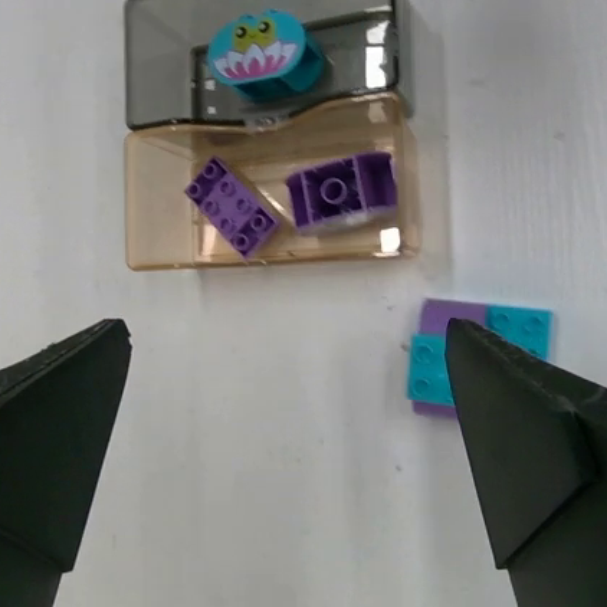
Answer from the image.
How far to go forward till I'm level with the teal hollow plastic brick at (426, 387)?
[A] 87 mm [B] 43 mm
Answer: [B]
How far does the arm still need to advance before the fingertips are even with the amber bin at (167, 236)?
[A] 72 mm [B] 34 mm [C] 155 mm [D] 16 mm
Answer: [C]
Given the gripper's current pointing direction, how far ahead of the fingertips is the purple brick at (222, 197)?
[A] 512 mm [B] 172 mm [C] 297 mm [D] 882 mm
Answer: [B]
The purple brick at (222, 197) is on the left or the right of the end effector?
[A] right [B] left
Answer: [B]
On which side, left or right, of the fingers is the amber bin?
[A] right [B] left
Answer: [B]
